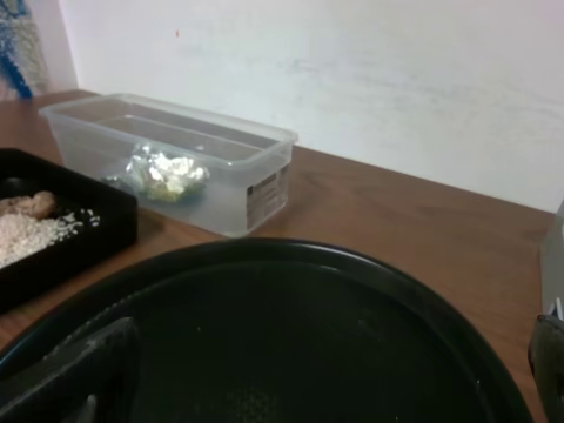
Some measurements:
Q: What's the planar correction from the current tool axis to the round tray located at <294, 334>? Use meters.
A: left 0.036 m, down 0.157 m
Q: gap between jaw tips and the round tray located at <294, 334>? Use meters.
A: roughly 0.238 m
